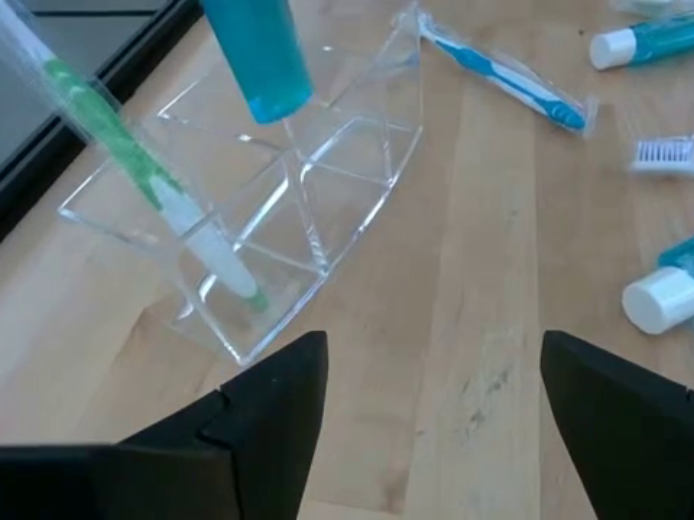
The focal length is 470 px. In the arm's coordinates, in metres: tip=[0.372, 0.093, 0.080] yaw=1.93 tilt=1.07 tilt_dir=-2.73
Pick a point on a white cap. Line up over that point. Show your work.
White cap: pixel (664, 298)
Where the gripper would land: (440, 465)
Gap right in the picture ~ 0.092 m
Gap up in the picture ~ 0.053 m
Picture right, in the arm's axes = (cos(yaw), sin(yaw)) = (cos(1.93), sin(1.93)) = (-0.352, 0.936)
Picture up, in the arm's axes = (-sin(yaw), cos(yaw)) = (-0.936, -0.352)
Move = gap right * picture right + gap up * picture up = 0.092 * (-0.352, 0.936) + 0.053 * (-0.936, -0.352) = (-0.082, 0.067) m
New position = tip + move = (0.372, 0.093) + (-0.082, 0.067) = (0.290, 0.160) m
Length of the move = sqrt((-0.082)**2 + 0.067**2) = 0.106 m
Lined up already (within 0.02 m)? 0.106 >= 0.02, so no
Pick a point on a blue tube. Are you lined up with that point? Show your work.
Blue tube: pixel (252, 23)
Where the gripper would land: (440, 465)
Gap right in the picture ~ -0.065 m
Gap up in the picture ~ 0.144 m
Picture right, in the arm's axes = (cos(yaw), sin(yaw)) = (cos(1.93), sin(1.93)) = (-0.352, 0.936)
Picture up, in the arm's axes = (-sin(yaw), cos(yaw)) = (-0.936, -0.352)
Move = gap right * picture right + gap up * picture up = -0.065 * (-0.352, 0.936) + 0.144 * (-0.936, -0.352) = (-0.112, -0.112) m
New position = tip + move = (0.372, 0.093) + (-0.112, -0.112) = (0.260, -0.019) m
Length of the move = sqrt((-0.112)**2 + (-0.112)**2) = 0.158 m
Lined up (within 0.02 m)? 0.158 >= 0.02, so no
